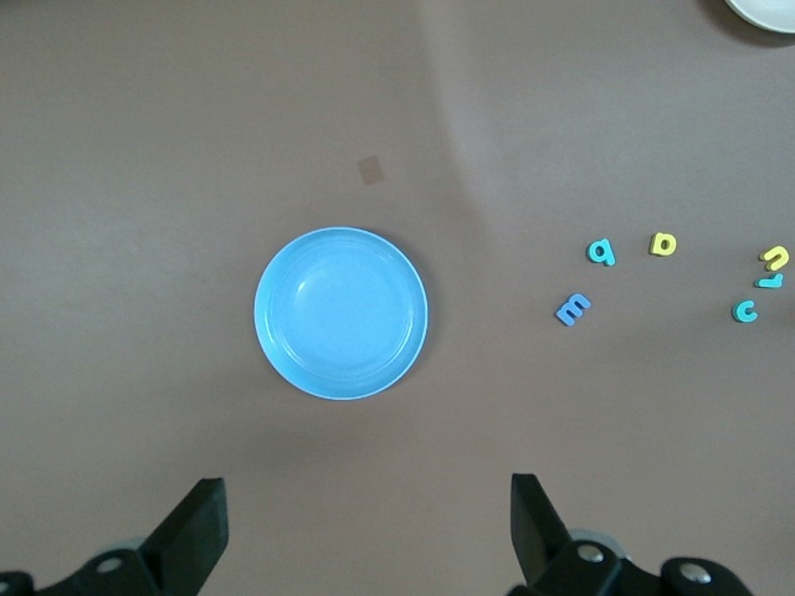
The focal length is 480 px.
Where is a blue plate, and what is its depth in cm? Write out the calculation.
Position in the image: (340, 301)
Edges: (279, 251), (402, 374)
Span in the image = √((402 − 279)² + (374 − 251)²) = 174 px
Actual span ≈ 19.7 cm
Depth = focal length × actual span / span in the image = 480 × 19.7 / 174 = 54.3 cm
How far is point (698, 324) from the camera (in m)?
0.560
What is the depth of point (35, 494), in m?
0.608
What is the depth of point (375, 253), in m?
0.553
